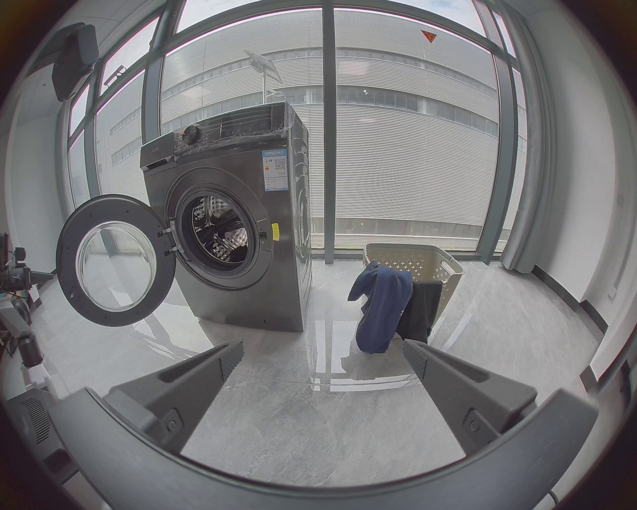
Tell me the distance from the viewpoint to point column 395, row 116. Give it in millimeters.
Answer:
930 millimeters
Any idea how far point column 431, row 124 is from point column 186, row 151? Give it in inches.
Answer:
57.8 inches
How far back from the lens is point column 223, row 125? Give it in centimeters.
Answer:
36.4 centimeters
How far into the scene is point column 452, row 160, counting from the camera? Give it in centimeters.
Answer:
103.0 centimeters
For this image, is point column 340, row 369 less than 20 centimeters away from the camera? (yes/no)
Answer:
no
